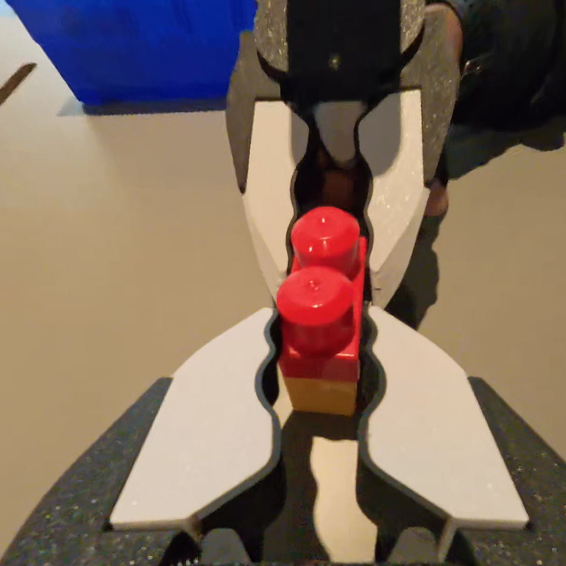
**From the camera, how far is point (452, 271)?
A) 4.4 inches B) 8.6 inches C) 16.8 inches D) 2.3 inches**
B) 8.6 inches

**Is point (322, 344) in excess of 2 inches from the lens?
A) No B) Yes**
B) Yes

**From the camera, how far is point (238, 141)?
A) 1.5 inches B) 7.1 inches C) 3.2 inches D) 15.5 inches**
B) 7.1 inches

**What distance is there between point (239, 398) and point (322, 344)?
A) 1.0 inches B) 1.9 inches**
B) 1.9 inches

**Tell me the distance from the viewpoint to point (1, 288).
A) 3.3 inches B) 7.1 inches C) 10.5 inches D) 4.8 inches**
C) 10.5 inches

